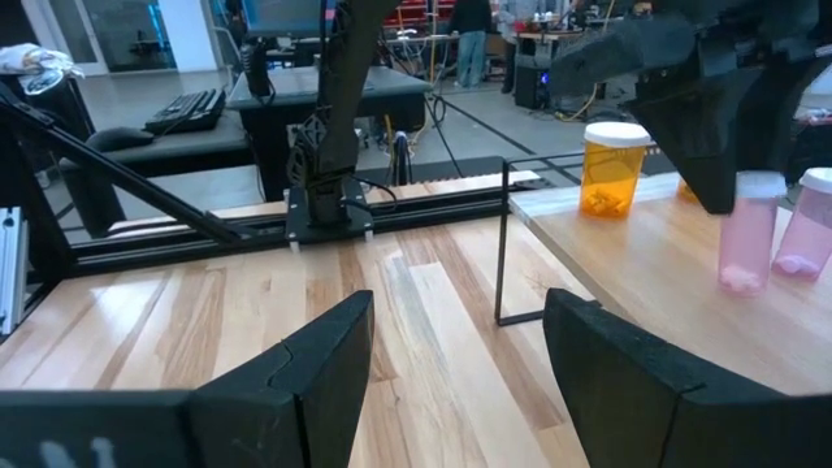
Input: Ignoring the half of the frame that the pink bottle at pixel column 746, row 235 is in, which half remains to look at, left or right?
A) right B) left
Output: B
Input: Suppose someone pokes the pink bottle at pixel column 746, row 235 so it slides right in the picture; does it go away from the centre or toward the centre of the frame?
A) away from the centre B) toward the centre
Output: A
